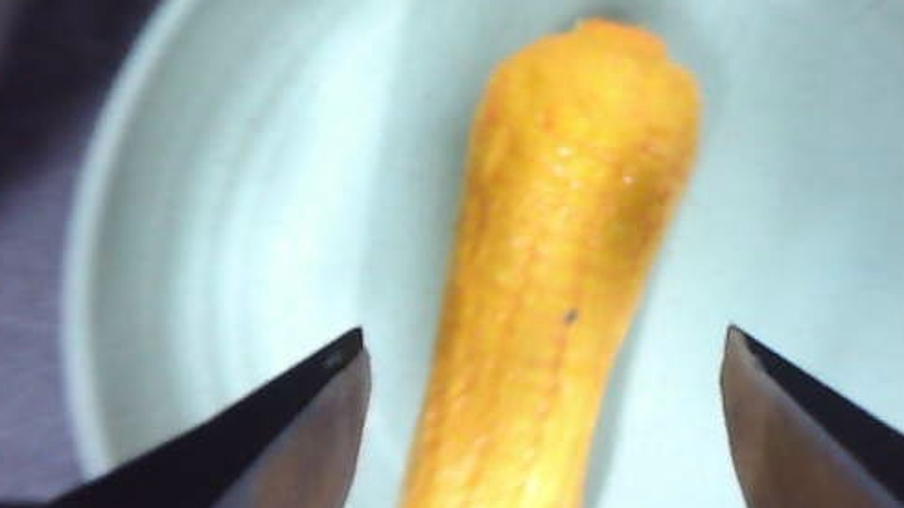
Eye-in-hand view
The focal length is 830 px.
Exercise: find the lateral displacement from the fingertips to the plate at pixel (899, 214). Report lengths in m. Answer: Around 0.074 m right.
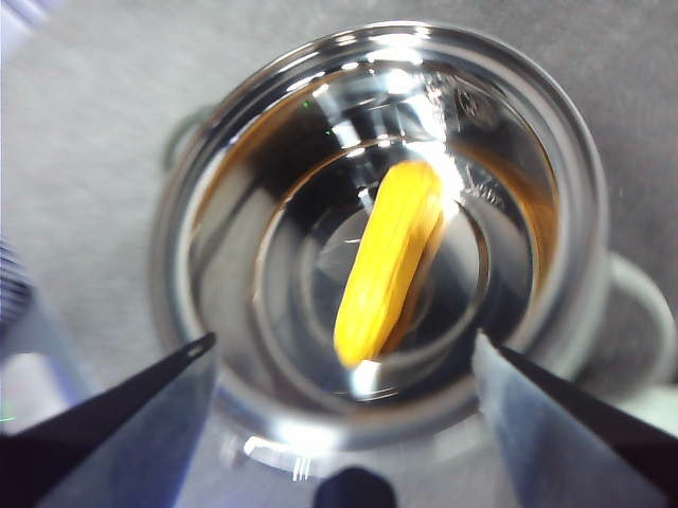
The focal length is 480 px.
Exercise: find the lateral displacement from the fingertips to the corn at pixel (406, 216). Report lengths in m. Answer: Around 0.036 m right.
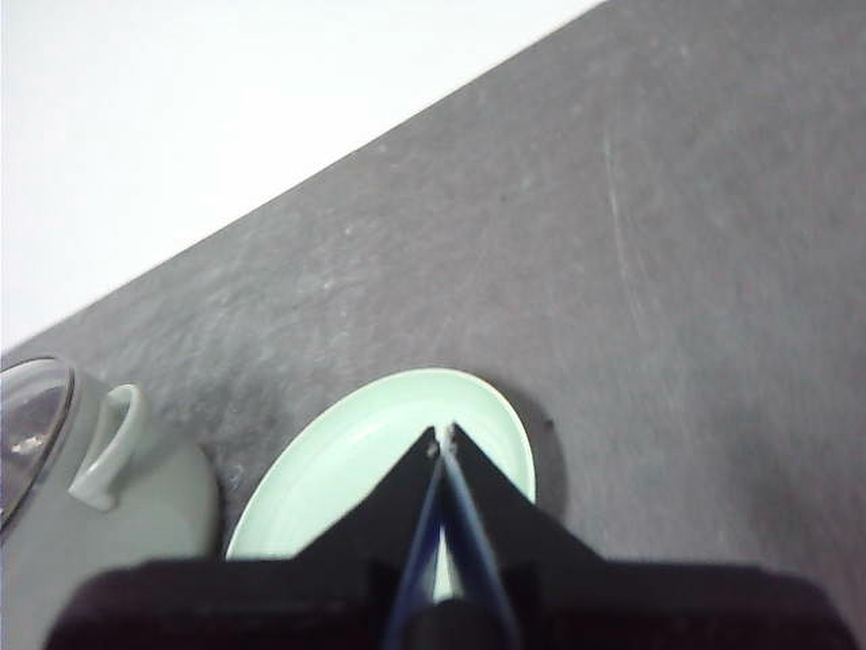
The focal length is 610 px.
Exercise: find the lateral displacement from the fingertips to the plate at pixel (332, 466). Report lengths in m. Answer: Around 0.073 m left.
